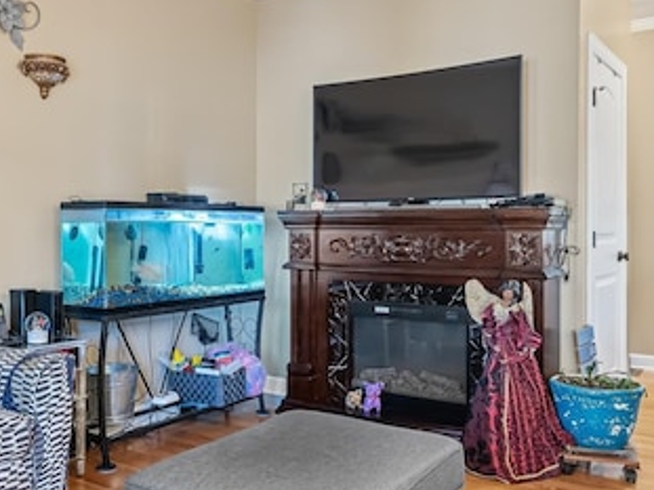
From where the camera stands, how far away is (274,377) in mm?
4437

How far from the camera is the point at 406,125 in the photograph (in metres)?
3.87

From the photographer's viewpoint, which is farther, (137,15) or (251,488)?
(137,15)

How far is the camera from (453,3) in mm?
3816

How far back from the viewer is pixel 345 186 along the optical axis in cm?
409

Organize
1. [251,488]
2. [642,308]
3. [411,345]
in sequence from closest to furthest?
[251,488]
[411,345]
[642,308]

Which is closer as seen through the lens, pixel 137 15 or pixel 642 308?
pixel 137 15

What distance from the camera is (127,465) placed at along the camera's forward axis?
3.14 m

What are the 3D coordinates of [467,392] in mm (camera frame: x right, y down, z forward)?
(679, 716, 3531)

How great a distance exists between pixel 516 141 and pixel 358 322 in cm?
124

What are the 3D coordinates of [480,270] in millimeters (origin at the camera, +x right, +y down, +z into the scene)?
(716, 116, 3400)

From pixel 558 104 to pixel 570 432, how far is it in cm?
155

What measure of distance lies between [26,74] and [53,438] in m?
1.70

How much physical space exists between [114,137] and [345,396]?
183cm

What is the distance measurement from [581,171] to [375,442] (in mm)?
2055

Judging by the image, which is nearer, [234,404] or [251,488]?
[251,488]

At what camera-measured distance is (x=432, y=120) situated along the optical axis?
3797 mm

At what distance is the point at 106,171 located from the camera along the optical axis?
3.52 metres

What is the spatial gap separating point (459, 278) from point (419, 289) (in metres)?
0.25

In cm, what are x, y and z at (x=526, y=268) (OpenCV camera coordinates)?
(90, 10, 329)

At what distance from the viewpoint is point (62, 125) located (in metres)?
3.29

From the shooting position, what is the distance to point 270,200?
14.7ft

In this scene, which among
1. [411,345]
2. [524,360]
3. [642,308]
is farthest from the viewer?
[642,308]
